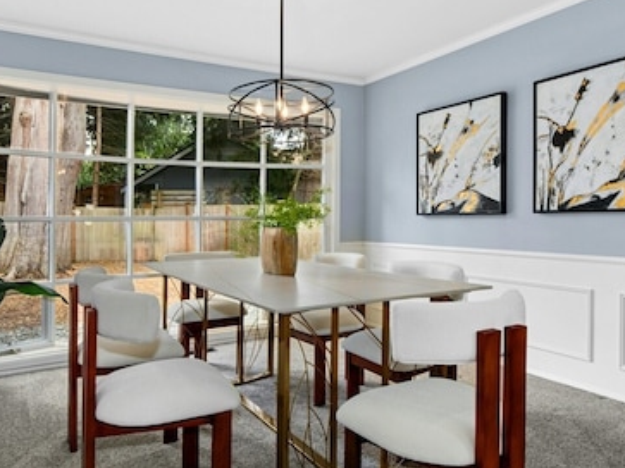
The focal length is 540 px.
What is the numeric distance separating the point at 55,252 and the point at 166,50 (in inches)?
71.5

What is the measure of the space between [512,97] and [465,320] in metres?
2.83

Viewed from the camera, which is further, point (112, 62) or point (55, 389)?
point (112, 62)

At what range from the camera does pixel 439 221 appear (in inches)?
176

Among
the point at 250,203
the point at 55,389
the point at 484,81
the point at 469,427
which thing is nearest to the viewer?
the point at 469,427

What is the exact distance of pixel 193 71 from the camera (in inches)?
176

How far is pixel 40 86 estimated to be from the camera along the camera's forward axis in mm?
3912

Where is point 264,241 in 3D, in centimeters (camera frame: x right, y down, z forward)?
(-25, 4, 274)

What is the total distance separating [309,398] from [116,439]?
1.07 metres

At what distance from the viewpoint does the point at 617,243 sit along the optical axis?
127 inches

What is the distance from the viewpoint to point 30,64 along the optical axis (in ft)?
12.5

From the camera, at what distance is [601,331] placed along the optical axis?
3.31 m

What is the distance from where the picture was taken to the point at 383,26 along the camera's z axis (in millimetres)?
3853

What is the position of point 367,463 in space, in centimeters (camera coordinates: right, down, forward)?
(24, 100, 241)

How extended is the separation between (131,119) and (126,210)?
744mm

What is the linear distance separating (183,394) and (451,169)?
3.09m

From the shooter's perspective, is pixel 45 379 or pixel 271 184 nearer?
pixel 45 379

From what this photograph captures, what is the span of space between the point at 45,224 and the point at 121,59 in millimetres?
1409

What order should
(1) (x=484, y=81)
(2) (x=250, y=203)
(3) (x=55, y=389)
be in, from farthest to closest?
(2) (x=250, y=203)
(1) (x=484, y=81)
(3) (x=55, y=389)

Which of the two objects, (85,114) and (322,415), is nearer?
(322,415)

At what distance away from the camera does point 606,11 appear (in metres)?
3.20

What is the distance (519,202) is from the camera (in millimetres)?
3797

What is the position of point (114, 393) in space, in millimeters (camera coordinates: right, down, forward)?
(-673, 538, 1842)
